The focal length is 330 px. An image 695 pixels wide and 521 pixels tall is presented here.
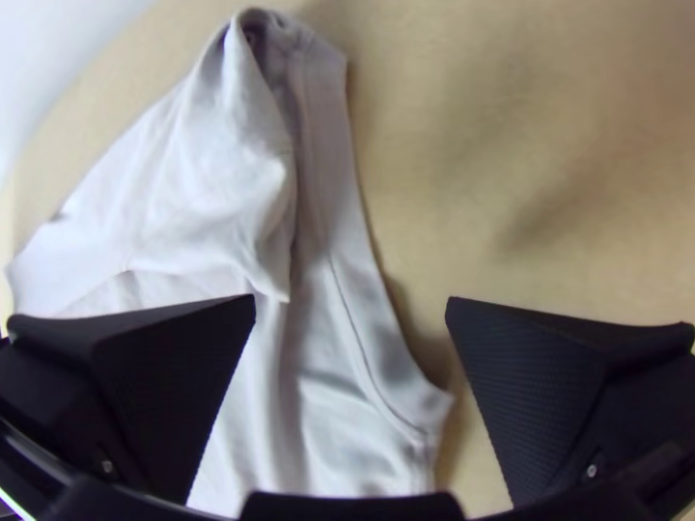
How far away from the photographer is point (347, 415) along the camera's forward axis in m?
0.155

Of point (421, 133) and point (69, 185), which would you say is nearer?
point (421, 133)

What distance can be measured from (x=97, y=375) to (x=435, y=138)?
0.486 ft

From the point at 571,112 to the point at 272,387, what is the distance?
20.5 centimetres

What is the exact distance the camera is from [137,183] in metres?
0.192

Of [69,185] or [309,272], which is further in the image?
[69,185]

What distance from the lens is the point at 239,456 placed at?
0.592ft

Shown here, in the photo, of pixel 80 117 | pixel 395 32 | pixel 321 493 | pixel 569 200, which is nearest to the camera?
pixel 569 200

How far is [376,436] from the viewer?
15.1 centimetres

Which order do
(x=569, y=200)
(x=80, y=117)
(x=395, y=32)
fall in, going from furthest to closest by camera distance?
(x=80, y=117)
(x=395, y=32)
(x=569, y=200)

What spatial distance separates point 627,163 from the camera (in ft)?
0.355

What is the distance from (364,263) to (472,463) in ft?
0.385

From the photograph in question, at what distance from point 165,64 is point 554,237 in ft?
0.942

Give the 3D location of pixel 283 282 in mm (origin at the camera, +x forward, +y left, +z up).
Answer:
(144, 28, -10)

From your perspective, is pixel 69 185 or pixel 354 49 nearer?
pixel 354 49

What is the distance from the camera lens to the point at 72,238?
0.766 feet

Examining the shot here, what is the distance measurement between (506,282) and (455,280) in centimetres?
2.3

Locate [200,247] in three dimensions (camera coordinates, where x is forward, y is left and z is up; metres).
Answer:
(0.162, 0.077, 0.005)

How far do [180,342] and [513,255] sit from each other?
0.127 meters

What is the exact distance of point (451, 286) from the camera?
0.139m

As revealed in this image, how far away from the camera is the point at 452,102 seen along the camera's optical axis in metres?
0.136

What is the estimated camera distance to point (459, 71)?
133mm

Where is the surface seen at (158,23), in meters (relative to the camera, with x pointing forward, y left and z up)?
(0.209, 0.178, 0.211)
